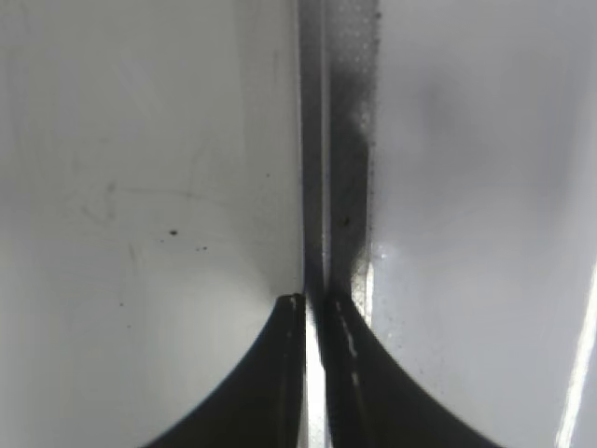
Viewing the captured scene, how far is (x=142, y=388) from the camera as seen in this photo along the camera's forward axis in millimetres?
120

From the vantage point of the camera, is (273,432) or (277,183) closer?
(273,432)

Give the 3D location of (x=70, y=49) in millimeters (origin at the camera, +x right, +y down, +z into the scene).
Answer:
(-43, -30, 88)

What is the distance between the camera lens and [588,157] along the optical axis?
9.4 centimetres

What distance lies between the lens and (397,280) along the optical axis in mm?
104

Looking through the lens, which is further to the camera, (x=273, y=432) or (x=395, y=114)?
(x=395, y=114)

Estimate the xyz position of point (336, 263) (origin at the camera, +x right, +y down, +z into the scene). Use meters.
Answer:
(0.008, 0.012, 0.102)

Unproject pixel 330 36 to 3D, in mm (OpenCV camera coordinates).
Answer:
(6, -31, 84)

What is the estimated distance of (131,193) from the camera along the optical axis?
0.099 m

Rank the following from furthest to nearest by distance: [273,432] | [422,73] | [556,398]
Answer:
[556,398] → [422,73] → [273,432]

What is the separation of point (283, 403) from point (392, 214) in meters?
0.044

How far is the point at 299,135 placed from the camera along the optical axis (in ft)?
0.296

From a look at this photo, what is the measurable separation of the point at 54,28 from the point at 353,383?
8.4 centimetres

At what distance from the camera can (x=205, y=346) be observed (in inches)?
4.53

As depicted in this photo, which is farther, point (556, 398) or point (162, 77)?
point (556, 398)

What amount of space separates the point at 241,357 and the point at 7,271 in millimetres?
58

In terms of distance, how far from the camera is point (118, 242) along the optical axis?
102 mm

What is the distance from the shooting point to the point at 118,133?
9.4 cm

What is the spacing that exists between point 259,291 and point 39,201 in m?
0.052

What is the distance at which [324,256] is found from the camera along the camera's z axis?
101 mm

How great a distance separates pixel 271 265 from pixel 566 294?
6.9 cm

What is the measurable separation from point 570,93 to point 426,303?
0.052 metres

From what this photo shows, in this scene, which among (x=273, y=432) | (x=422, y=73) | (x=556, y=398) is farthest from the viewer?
(x=556, y=398)
